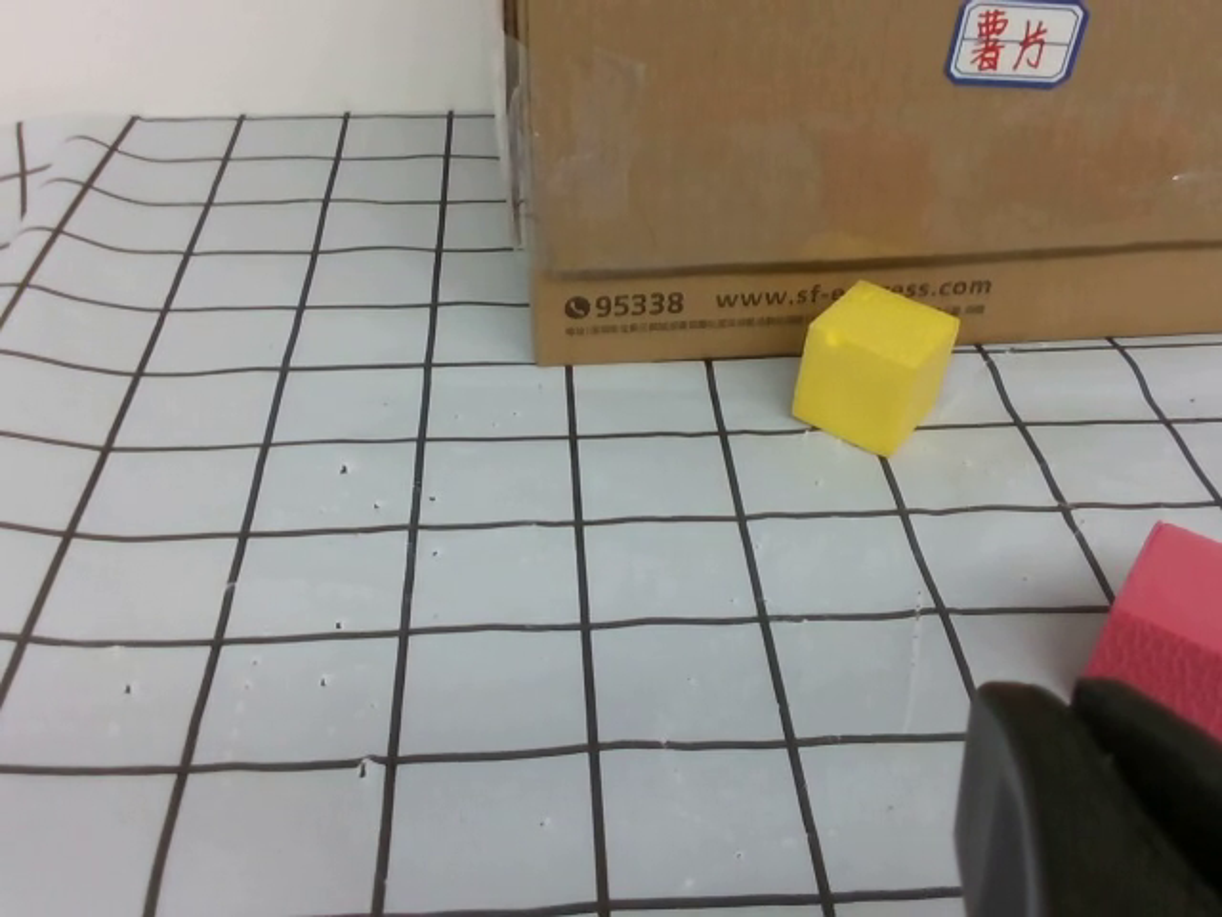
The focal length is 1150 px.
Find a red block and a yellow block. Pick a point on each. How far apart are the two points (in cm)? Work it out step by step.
Red block: at (1167, 631), depth ≈ 26.9 cm
Yellow block: at (875, 362), depth ≈ 35.1 cm
Gap across the image ≈ 8.5 cm
Depth gap = 35.1 - 26.9 = 8.2 cm
Straight-line distance = sqrt(gap across the image^2 + depth gap^2) = sqrt(8.5^2 + 8.2^2) = 11.8 cm
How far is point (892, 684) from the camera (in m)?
0.300
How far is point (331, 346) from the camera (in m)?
0.412
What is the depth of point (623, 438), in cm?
37.5
